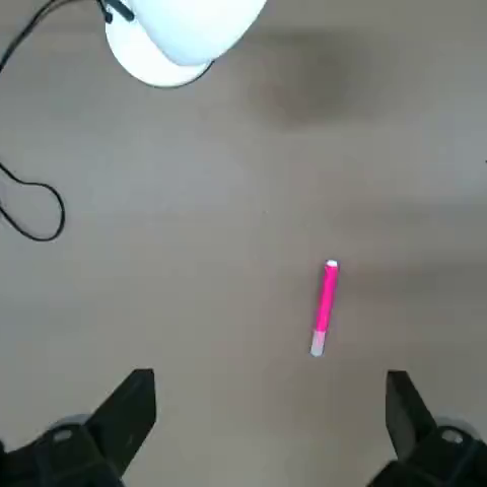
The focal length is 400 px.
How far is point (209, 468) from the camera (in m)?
0.571
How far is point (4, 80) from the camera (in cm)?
49.3
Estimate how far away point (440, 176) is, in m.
0.516
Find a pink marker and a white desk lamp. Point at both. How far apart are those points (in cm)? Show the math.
Pink marker: pixel (331, 269), depth ≈ 52.0 cm
White desk lamp: pixel (166, 46), depth ≈ 24.6 cm
Difference across the image ≈ 20.1 cm
Depth difference = 52.0 - 24.6 = 27.4 cm
Straight-line distance = √(difference across the image² + depth difference²) = √(20.1² + 27.4²) = 34.0 cm
